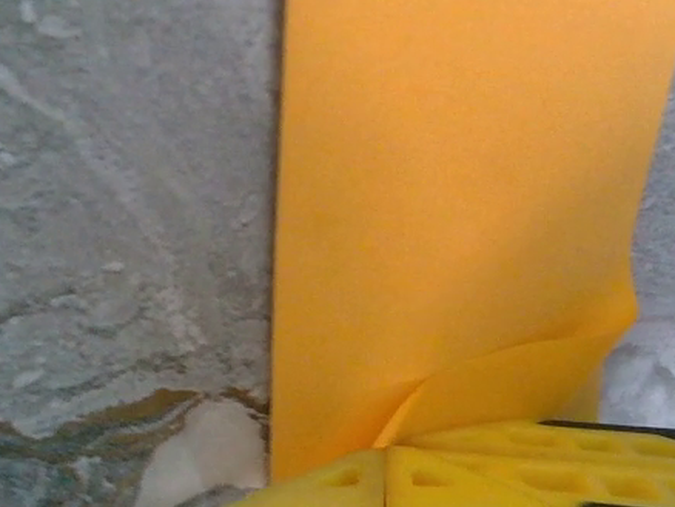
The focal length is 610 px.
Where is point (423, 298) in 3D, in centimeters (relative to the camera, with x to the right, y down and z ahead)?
(1.5, 0.8, 10.3)

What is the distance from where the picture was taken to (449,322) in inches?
4.30

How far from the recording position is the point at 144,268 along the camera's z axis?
72 millimetres

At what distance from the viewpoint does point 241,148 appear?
0.243 feet

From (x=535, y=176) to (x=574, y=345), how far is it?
0.160 feet

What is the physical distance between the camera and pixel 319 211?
84 mm

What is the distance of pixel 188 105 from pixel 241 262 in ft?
0.07

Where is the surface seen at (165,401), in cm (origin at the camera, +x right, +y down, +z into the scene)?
(-2.2, 1.9, 8.0)

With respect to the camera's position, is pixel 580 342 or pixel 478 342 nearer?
pixel 478 342

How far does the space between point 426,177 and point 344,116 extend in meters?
0.02

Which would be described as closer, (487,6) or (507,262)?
(487,6)

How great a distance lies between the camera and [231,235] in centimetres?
7.8

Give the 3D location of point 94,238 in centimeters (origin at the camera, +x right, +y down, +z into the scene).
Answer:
(-2.7, -0.2, 6.8)

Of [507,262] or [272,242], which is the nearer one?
[272,242]

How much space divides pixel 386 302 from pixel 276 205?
0.03 m

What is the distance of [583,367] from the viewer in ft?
0.47

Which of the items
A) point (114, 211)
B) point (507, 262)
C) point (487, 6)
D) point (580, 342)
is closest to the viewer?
point (114, 211)

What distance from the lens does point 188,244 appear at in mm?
75

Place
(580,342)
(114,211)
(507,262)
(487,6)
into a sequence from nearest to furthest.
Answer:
(114,211) < (487,6) < (507,262) < (580,342)

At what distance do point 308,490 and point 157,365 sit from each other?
0.081 feet

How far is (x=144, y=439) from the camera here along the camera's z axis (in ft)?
0.26

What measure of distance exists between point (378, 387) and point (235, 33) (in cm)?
6.2

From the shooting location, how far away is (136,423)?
3.11 inches
